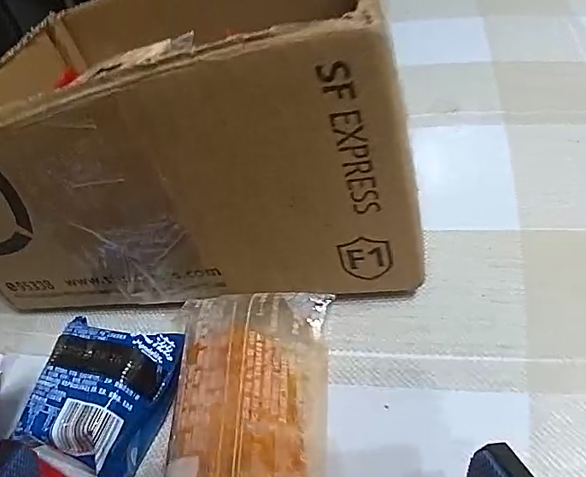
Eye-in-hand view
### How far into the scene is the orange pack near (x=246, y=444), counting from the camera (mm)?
It's about 142mm away.

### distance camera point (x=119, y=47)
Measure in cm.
Point (x=119, y=47) sits about 31.2cm away.

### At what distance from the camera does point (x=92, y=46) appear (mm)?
It's 312mm away.

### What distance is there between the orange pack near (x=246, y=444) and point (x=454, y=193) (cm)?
15.9cm or so.

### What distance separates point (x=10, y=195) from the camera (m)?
Depth: 0.194m.

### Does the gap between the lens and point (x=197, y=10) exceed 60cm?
no

